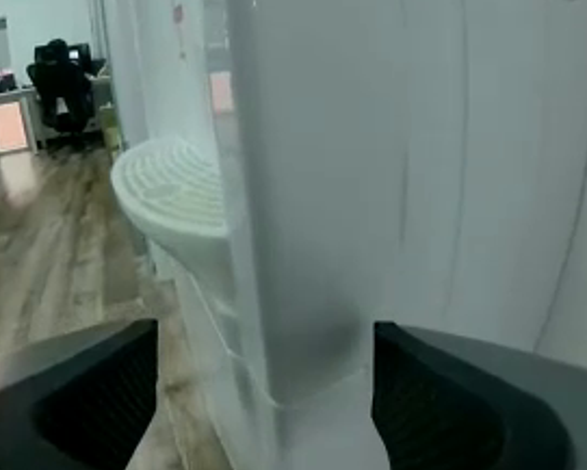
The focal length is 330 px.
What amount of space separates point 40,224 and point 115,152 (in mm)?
591

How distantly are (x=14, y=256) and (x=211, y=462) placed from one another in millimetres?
1080

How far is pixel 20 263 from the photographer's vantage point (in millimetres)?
959

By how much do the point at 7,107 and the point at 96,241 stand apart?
3.434 meters

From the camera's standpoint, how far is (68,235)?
1.150m

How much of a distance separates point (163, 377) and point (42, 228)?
1.098 meters

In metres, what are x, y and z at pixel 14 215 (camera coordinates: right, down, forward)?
(-1.433, -0.039, 1.357)

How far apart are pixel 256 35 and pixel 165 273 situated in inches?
34.72

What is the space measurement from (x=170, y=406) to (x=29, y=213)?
147.0 cm

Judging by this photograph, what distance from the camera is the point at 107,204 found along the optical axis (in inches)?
56.39

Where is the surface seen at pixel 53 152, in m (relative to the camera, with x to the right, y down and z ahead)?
(-2.575, -0.792, 2.889)

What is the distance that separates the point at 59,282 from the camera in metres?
0.865

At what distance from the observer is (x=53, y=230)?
1194 mm

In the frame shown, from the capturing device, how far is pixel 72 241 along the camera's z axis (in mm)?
1100

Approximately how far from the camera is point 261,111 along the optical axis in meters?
0.077

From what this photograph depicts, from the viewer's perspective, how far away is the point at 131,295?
811mm

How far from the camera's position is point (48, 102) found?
2390mm

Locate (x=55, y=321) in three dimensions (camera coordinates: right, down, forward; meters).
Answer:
(-0.590, 0.245, 0.714)
